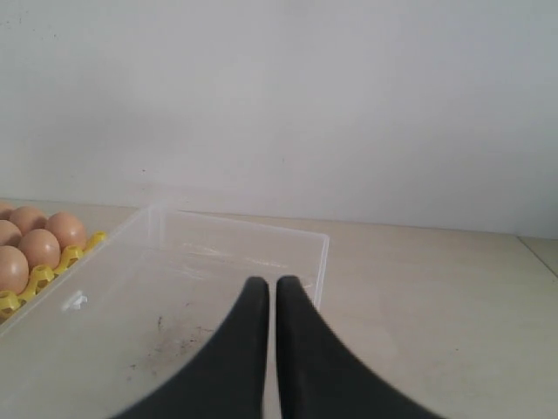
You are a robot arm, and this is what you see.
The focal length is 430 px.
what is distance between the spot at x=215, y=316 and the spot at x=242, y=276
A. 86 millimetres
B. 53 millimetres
A
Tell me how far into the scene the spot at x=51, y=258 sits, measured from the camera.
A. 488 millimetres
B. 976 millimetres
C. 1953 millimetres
A
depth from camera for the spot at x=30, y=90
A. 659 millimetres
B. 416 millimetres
A
